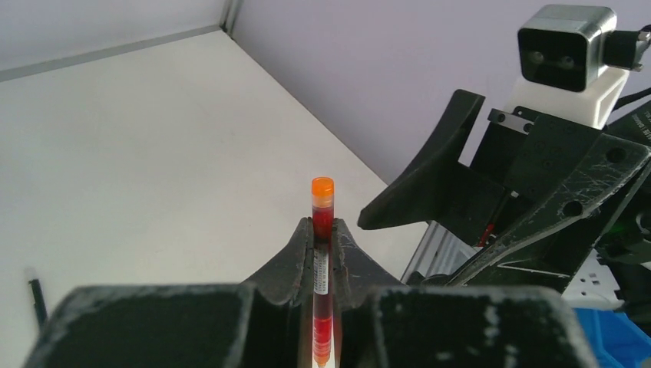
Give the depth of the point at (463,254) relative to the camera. Depth: 79.1 cm.
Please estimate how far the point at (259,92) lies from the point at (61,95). Just about 36.6 cm.
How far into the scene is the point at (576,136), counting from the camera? It's about 18.5 cm away.
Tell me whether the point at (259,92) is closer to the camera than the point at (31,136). No.
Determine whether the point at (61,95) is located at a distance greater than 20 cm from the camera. Yes.
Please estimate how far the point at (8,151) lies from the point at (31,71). Estimated: 16.5 cm.
